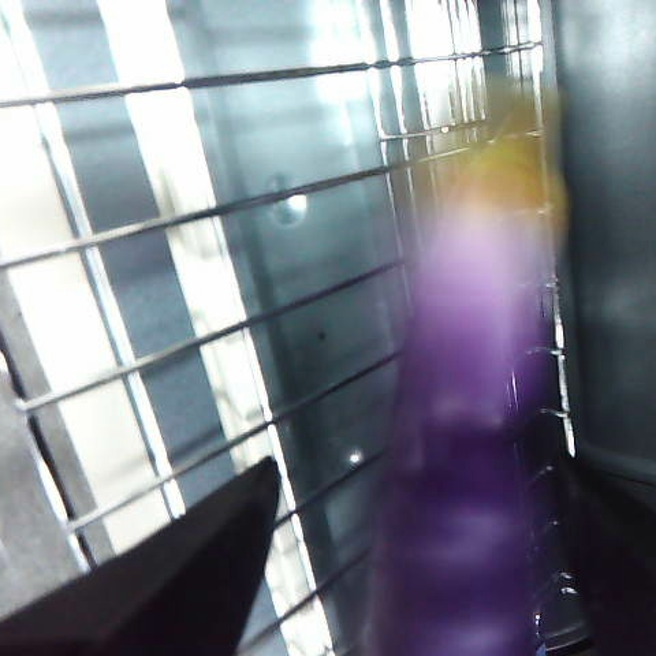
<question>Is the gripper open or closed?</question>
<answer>Partly open</answer>
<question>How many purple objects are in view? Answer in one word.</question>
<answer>One</answer>
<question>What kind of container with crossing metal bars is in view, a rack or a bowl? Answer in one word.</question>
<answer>Rack</answer>
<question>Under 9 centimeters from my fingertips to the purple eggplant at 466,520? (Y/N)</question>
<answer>Y</answer>
